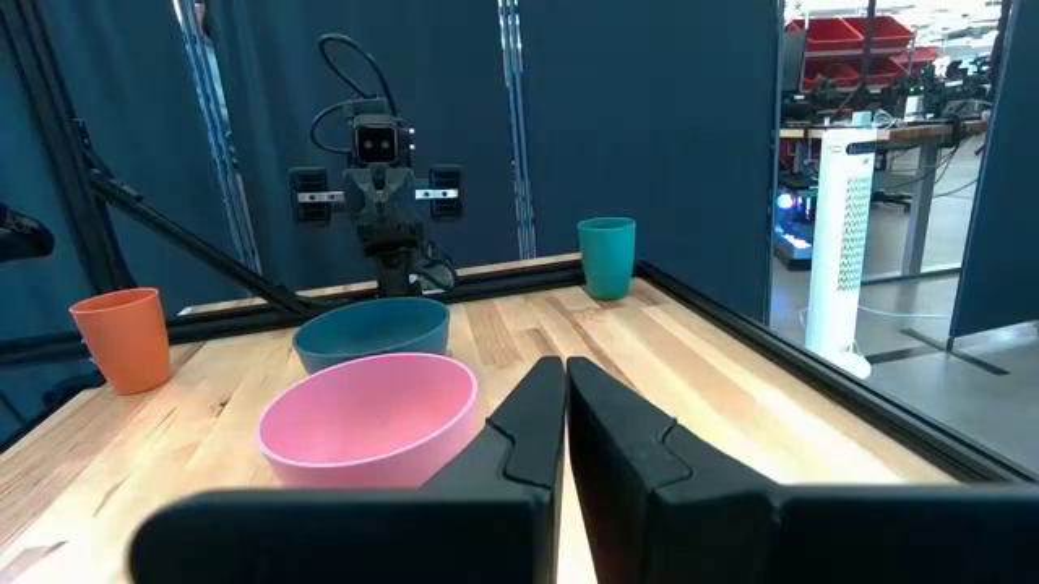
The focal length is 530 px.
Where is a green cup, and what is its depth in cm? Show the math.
Pixel: (607, 232)
Edges: (582, 258), (633, 258)
Size in the image = 633 - 582 = 51 px
True size: about 7.0 cm
Distance = focal length * true size / size in the image = 530 * 7.0 / 51 = 72.7 cm
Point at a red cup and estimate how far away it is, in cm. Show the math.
Pixel: (120, 322)
Edges: (112, 292), (134, 392)
Size in the image = sqrt((134 - 112)^2 + (392 - 292)^2) = 102 px
True size: about 11.4 cm
Distance = focal length * true size / size in the image = 530 * 11.4 / 102 = 59.2 cm
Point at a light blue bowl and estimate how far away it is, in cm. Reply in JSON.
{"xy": [387, 325], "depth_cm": 57.5}
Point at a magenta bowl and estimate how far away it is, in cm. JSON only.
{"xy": [369, 424], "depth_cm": 39.9}
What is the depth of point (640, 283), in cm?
78.5
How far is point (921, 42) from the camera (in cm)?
322.6
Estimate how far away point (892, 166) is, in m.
3.027
